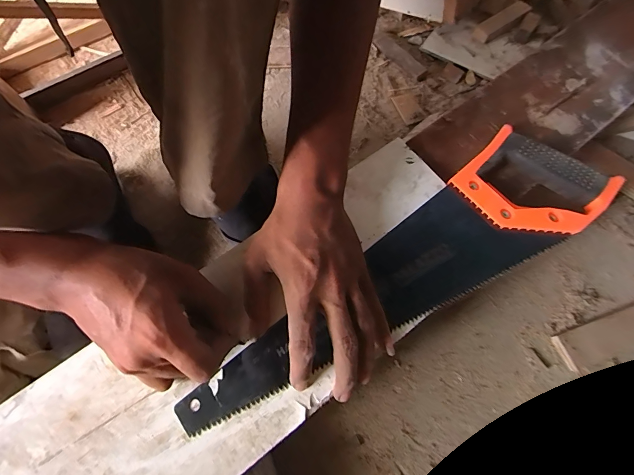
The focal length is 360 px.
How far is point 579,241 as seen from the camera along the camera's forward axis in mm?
431

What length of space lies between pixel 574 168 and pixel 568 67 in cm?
16.1

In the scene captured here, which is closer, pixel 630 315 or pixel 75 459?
pixel 75 459

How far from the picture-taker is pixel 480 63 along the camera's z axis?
0.525 metres

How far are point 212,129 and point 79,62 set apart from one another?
0.532 metres

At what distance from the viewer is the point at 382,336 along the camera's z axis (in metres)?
0.287

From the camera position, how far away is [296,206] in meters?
0.286

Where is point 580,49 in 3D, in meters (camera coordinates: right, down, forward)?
(0.318, -0.227, 0.418)

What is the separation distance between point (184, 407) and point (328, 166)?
218 millimetres

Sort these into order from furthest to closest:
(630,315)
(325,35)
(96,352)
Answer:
(630,315)
(96,352)
(325,35)

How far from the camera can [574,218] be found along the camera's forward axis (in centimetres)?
32.8

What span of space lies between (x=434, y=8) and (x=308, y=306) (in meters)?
0.501

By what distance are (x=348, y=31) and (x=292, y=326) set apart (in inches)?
8.83

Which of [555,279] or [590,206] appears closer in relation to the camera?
[590,206]

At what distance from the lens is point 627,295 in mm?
399

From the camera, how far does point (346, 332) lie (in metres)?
0.263

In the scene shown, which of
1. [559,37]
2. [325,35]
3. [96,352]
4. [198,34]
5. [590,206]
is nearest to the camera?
[198,34]

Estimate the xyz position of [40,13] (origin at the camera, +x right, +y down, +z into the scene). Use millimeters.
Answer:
(-344, -280, 428)

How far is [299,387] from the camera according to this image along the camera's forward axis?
280 mm

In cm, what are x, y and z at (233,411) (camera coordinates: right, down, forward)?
(-6.4, 13.2, 28.2)

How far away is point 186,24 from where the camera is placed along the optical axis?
0.506 ft

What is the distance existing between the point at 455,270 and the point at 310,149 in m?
0.165

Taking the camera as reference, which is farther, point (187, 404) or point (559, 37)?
point (559, 37)
